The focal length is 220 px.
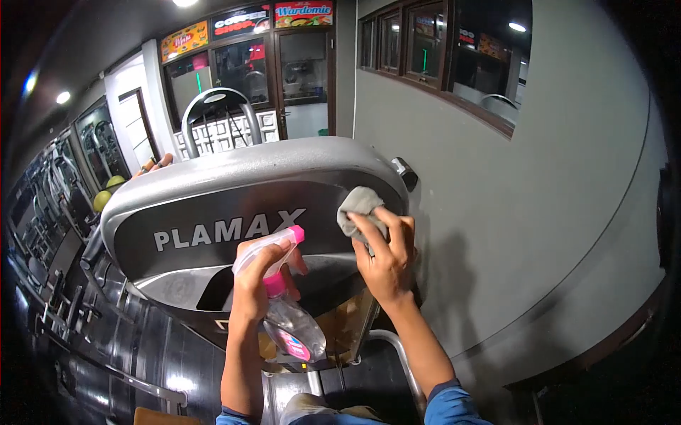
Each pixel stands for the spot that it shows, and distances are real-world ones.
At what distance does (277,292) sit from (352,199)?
145mm

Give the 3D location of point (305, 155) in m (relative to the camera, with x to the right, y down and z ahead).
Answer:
(-0.043, -0.077, 0.261)

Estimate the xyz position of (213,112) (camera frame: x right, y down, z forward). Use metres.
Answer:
(-0.986, -0.824, 1.338)

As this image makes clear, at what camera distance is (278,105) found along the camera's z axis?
2172 mm

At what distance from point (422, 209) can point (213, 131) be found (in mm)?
2538

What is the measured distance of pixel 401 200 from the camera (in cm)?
34.1

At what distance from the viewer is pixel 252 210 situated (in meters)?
0.286

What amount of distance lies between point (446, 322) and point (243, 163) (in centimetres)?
102.2

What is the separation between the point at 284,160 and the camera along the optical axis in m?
0.255

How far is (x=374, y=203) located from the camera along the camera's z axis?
0.893ft

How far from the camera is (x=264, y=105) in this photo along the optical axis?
274.2 centimetres

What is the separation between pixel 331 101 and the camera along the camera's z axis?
220.4 centimetres

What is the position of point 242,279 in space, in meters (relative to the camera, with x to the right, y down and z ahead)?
(-0.096, 0.061, 0.192)

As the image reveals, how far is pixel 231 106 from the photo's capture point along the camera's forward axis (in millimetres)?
1431

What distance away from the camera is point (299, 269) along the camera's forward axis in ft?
0.800
